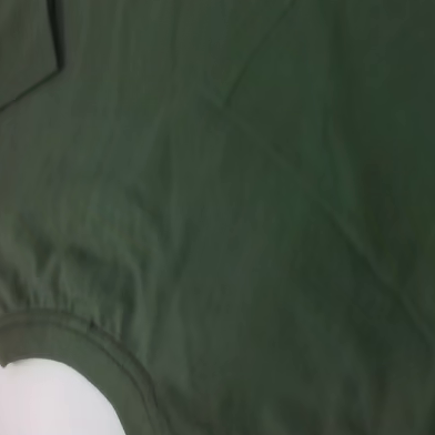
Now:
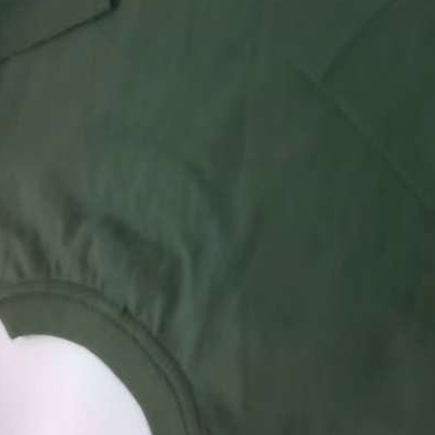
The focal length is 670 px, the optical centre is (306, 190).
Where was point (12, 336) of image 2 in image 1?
[3, 364]
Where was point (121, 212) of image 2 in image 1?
[81, 240]
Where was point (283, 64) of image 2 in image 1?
[195, 97]
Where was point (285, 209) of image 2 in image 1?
[208, 215]
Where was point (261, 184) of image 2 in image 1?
[188, 198]
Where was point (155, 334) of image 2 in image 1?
[118, 340]
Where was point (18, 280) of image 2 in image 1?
[3, 314]
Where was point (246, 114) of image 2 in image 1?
[171, 142]
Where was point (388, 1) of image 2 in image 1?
[266, 36]
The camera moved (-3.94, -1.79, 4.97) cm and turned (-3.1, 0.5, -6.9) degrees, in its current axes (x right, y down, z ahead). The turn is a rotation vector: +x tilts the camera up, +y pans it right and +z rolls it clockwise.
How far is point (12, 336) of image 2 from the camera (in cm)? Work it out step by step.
In image 1: (3, 364)
Lens distortion: too large to triangulate
Estimated depth ≈ 35.7 cm
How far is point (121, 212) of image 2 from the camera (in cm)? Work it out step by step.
In image 1: (81, 240)
Lens distortion: small
With the camera's turn undone = (81, 240) rotated by (3.1, -0.5, 6.9) degrees = (73, 176)
Shift in x = 73 − 121 = -48 px
Pixels from centre = 73 − 306 = -233 px
Depth = (focal length × move right − pixels from centre × move ahead) ÷ shift = (670 × (-3.94) − (-233) × 4.97) ÷ (-48) = (-2639.8 − (-1158.01)) ÷ (-48) = -1481.79 ÷ (-48) = 30.9 cm
